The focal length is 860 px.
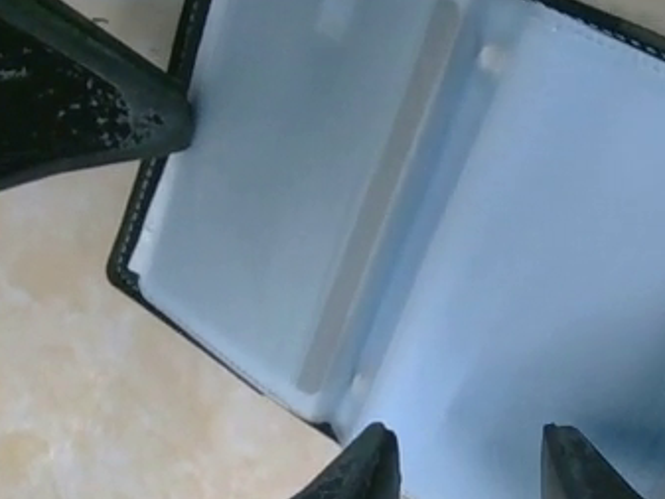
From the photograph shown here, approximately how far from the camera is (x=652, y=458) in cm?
14.1

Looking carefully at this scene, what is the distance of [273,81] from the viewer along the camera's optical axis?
7.47 inches

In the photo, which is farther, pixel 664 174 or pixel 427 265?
pixel 427 265

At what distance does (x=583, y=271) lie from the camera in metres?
0.15

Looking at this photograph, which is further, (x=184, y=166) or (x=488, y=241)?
(x=184, y=166)

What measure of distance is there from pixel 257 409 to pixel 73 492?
70 millimetres

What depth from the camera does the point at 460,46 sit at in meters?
0.16

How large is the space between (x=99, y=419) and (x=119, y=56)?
9.8 centimetres

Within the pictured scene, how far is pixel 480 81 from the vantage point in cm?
16.1

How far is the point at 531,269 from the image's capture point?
6.07 inches

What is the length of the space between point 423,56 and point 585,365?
0.220 feet

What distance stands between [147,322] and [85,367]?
26 millimetres

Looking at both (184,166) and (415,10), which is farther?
(184,166)

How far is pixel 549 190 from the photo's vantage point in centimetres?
15.3

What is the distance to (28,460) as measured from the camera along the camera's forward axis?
0.829ft

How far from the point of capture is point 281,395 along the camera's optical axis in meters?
0.19

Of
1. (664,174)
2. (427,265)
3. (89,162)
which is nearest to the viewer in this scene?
(664,174)

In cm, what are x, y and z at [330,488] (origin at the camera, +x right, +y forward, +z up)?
(0.0, 11.0, -3.1)

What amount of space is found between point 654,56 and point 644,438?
67 mm

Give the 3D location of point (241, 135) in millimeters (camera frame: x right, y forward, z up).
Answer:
(-19, 196, 25)

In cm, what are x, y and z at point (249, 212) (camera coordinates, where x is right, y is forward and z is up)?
(-1.7, 19.4, 0.8)

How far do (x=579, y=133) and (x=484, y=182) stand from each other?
20 mm

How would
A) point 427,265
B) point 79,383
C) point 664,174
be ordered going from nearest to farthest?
point 664,174, point 427,265, point 79,383
